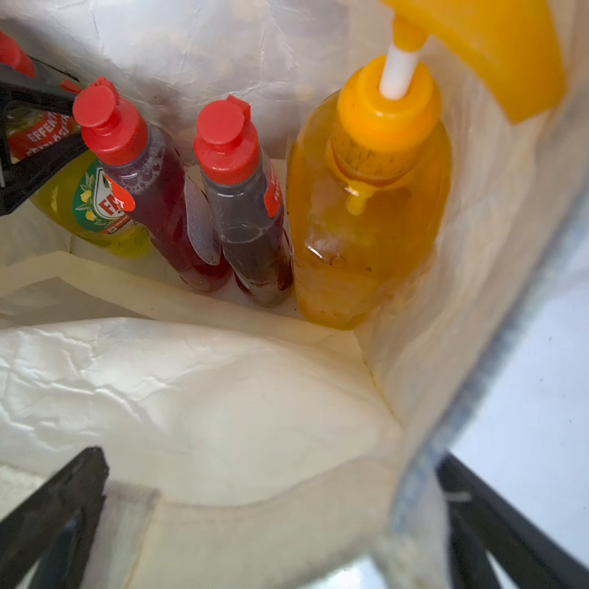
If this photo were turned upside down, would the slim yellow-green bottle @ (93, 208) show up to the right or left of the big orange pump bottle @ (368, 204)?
right
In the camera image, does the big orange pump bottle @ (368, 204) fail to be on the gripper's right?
no
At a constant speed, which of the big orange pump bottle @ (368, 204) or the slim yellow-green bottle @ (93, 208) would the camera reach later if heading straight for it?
the slim yellow-green bottle
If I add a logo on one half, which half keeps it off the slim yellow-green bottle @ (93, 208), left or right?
right
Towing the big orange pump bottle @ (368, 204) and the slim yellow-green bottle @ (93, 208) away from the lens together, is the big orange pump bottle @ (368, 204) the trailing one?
yes
